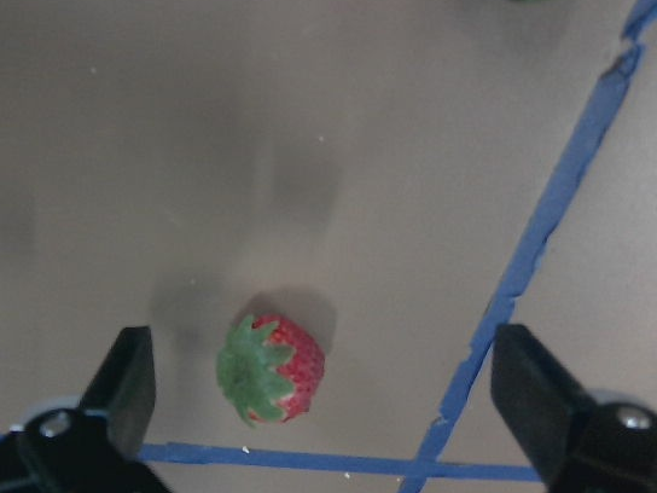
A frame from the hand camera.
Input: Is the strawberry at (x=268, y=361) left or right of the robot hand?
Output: left
